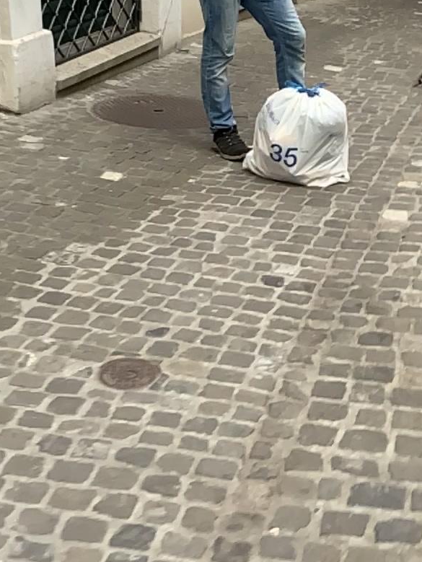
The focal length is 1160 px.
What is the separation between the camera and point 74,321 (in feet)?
11.5

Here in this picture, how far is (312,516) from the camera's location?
2.61m

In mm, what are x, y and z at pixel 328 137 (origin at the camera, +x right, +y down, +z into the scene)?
(494, -601, 4810)

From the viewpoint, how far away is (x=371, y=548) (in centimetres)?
250

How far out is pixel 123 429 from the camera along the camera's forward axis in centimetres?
294

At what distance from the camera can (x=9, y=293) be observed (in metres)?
3.69

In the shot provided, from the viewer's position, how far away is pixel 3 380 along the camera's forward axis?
124 inches

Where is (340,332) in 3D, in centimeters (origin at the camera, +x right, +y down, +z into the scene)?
(38, 15, 348)

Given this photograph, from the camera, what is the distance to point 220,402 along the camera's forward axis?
308 cm

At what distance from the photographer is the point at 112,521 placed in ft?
8.51

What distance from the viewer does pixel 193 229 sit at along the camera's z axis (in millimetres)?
4268
